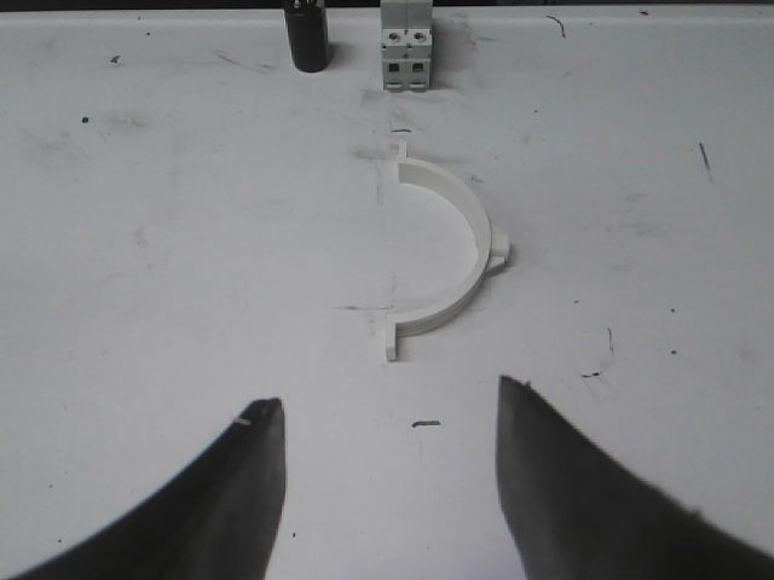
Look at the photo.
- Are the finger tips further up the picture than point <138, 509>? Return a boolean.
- true
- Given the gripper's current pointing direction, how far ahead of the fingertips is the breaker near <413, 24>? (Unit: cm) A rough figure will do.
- approx. 36 centimetres
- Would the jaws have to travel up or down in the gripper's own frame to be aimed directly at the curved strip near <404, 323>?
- down
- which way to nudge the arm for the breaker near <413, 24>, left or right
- right
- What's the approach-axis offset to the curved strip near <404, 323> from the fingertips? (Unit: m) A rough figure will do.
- approx. 0.22 metres
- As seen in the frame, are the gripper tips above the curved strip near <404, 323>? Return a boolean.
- false
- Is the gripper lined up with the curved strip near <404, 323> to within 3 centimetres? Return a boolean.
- false
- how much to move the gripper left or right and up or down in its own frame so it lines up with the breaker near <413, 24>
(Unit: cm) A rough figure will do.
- 2 centimetres to the right, 9 centimetres up
